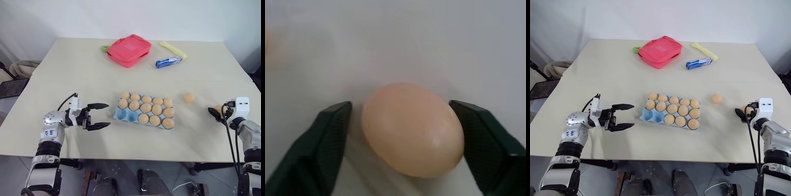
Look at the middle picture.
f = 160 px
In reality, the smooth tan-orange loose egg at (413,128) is 0.05m wide.
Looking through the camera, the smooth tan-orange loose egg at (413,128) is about 0.07m away.
